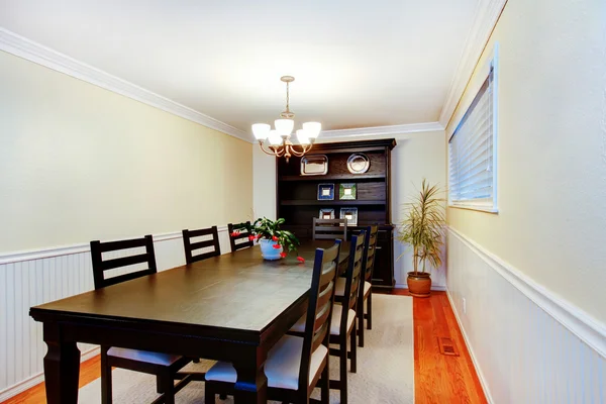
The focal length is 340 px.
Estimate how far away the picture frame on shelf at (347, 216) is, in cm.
516.0
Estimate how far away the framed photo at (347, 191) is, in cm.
520.3
